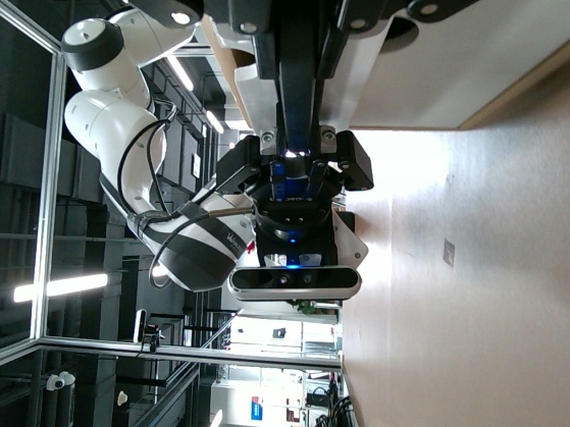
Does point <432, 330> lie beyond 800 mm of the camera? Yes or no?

No

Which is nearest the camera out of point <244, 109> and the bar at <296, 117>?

bar at <296, 117>

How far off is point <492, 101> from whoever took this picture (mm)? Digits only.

302

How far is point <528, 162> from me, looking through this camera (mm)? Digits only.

272

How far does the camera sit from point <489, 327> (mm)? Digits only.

323

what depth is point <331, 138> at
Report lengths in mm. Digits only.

250

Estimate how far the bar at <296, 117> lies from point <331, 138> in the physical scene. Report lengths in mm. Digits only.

84

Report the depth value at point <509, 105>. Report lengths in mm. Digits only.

298

